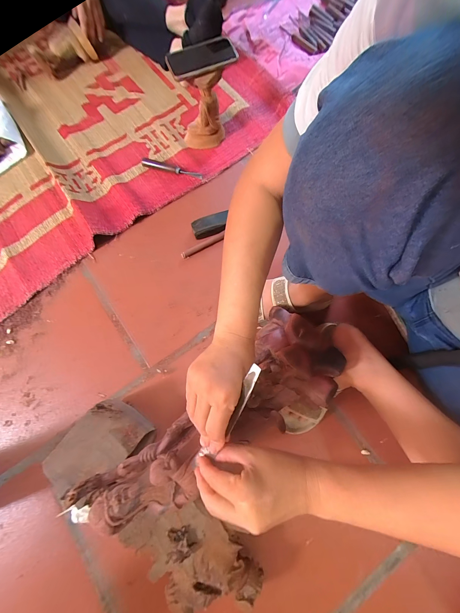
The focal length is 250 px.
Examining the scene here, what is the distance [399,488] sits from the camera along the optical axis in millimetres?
229

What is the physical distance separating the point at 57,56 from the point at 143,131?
0.395 m

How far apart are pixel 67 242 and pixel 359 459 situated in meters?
0.807

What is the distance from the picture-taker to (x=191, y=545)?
14.16 inches

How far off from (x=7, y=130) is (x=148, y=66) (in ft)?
1.548

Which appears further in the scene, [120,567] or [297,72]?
[297,72]

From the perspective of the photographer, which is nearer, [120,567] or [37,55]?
[120,567]

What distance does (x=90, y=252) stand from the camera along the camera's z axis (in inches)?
23.71

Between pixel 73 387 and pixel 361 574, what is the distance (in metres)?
0.627

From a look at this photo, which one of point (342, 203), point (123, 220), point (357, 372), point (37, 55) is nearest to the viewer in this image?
point (342, 203)

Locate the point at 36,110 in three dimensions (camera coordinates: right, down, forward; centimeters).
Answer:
(-58.1, -59.1, 74.0)

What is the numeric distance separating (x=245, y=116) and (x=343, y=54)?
25.80 inches

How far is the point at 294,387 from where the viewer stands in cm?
38.2

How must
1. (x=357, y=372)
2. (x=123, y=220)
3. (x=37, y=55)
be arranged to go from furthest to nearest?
1. (x=37, y=55)
2. (x=123, y=220)
3. (x=357, y=372)

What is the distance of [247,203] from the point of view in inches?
11.55

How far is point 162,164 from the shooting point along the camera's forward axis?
665 millimetres

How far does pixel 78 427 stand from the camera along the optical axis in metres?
0.406

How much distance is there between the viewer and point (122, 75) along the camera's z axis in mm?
787

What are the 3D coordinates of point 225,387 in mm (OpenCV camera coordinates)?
(-4, 83, 254)

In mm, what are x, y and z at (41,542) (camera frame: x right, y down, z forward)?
(-344, 433, 450)

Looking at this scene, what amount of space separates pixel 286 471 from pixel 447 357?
278 millimetres

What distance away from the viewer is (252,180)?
0.937 ft

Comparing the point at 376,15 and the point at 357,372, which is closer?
the point at 376,15
